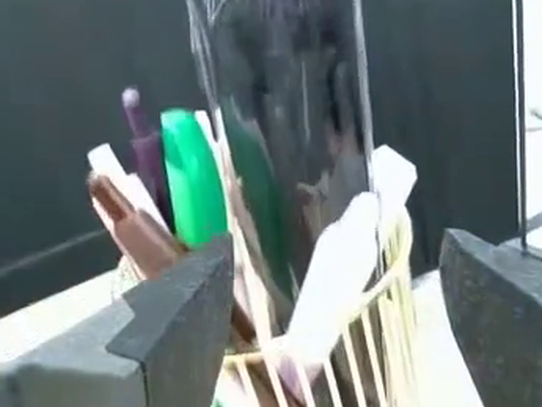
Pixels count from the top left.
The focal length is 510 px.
The side of the gripper that the tall shiny packet at (278,66) is on is the left.
In the gripper's forward direction, the gap from the tips to the tall shiny packet at (278,66) measures 0.018 meters.
